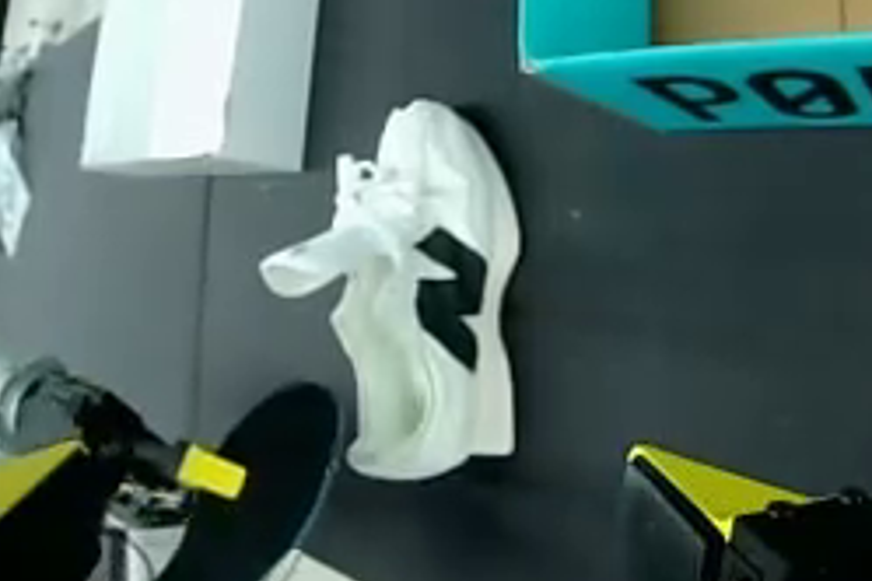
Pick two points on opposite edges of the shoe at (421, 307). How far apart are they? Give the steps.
Physical size ≈ 25.1 cm
Edge pixels: (352, 160), (493, 457)
Size in pixels = √((493 - 352)² + (457 - 160)²) = 329 px
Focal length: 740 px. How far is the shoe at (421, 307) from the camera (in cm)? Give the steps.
Depth = focal length · physical size / size in pixels = 740 · 25.1 / 329 = 56.5 cm
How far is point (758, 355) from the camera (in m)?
0.408
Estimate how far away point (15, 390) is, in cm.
51.1
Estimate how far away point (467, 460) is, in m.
0.567
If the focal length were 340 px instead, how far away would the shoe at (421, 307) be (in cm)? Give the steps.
Depth = focal length · physical size / size in pixels = 340 · 25.1 / 329 = 25.9 cm
